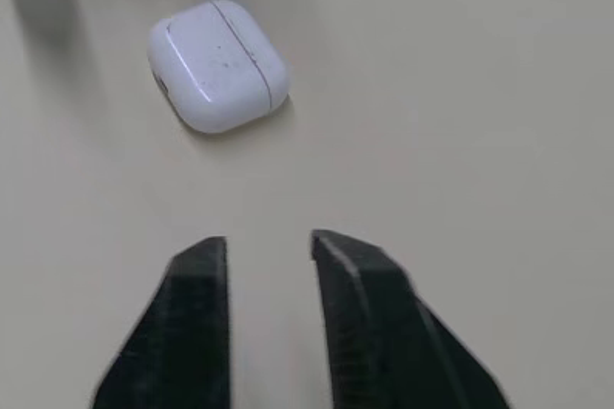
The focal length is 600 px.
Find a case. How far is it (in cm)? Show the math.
Position in the image: (218, 65)
Edge pixels: (194, 7), (242, 126)
Size in pixels = √((242 - 194)² + (126 - 7)²) = 128 px
Actual size ≈ 4.9 cm
Distance = focal length × actual size / size in pixels = 600 × 4.9 / 128 = 23.0 cm
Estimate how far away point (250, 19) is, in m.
0.23
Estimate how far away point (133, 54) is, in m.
0.24
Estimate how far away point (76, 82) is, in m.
0.23
